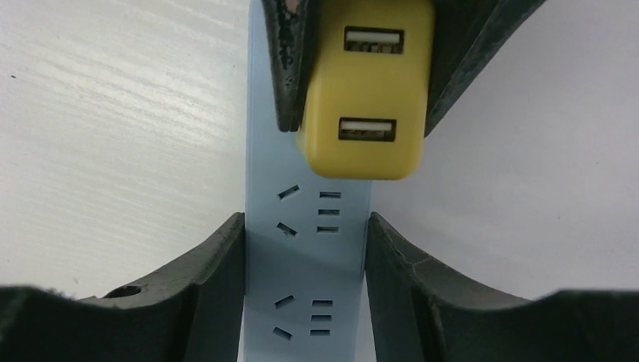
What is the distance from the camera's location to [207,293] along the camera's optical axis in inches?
3.24

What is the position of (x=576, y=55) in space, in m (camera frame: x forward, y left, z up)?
(0.155, -0.105, 0.051)

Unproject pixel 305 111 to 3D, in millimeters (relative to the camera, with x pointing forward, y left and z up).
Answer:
(83, 3, 15)

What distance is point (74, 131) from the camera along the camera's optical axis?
150 mm

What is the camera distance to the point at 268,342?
0.459ft

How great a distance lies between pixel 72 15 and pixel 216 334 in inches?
5.06

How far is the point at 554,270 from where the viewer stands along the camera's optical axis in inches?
7.44

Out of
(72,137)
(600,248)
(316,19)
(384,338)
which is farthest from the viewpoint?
(600,248)

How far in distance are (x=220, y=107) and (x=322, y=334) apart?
9.7cm

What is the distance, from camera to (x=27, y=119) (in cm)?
14.8

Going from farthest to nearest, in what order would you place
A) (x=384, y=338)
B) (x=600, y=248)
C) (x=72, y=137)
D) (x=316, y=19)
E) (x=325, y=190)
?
(x=600, y=248) → (x=72, y=137) → (x=325, y=190) → (x=384, y=338) → (x=316, y=19)

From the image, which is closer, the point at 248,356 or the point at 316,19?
the point at 316,19

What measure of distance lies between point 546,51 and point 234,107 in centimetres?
12.9

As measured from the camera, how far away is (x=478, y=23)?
0.210 ft

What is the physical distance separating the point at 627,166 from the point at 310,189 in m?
0.149

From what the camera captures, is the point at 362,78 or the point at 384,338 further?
the point at 384,338

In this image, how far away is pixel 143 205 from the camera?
16.3 centimetres

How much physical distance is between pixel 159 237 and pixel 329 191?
0.088 metres

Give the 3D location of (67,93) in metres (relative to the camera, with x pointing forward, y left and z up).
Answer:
(0.146, 0.100, 0.035)

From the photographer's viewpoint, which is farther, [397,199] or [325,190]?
[397,199]

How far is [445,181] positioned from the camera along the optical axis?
169 millimetres

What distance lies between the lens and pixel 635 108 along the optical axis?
164 mm

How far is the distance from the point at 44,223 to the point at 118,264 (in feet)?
0.119
